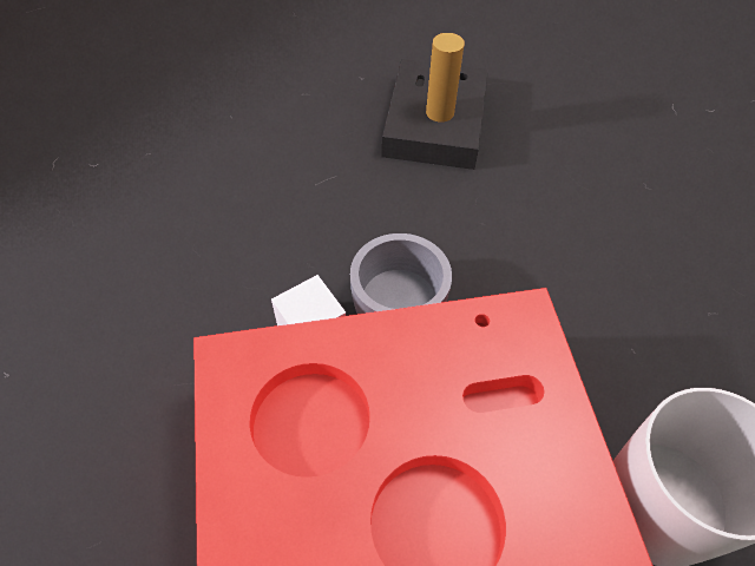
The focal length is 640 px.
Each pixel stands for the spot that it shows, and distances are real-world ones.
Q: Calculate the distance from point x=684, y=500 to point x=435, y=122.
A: about 24.5 centimeters
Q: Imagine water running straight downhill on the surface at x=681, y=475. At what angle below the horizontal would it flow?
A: about 0°
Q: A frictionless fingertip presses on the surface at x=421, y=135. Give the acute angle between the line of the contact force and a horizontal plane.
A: about 89°
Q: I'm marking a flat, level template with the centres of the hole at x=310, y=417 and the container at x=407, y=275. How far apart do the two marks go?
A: about 9.2 centimeters
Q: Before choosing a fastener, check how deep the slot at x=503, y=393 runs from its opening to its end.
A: about 1.1 centimeters
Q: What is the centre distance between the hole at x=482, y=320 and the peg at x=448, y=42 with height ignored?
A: about 16.7 centimeters
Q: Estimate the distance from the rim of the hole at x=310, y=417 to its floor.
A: about 1.0 centimeters
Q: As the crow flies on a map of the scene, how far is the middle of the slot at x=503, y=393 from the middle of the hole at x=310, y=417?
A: about 7.9 centimeters
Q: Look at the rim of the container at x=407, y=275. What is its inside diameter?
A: about 4.2 centimeters
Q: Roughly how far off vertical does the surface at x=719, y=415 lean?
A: about 1°
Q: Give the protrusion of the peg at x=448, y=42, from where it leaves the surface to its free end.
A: about 5.0 centimeters
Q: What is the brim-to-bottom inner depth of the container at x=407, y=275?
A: about 2.4 centimeters
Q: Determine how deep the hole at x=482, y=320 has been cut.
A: about 0.8 centimeters
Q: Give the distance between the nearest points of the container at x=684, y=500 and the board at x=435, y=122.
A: about 18.6 centimeters
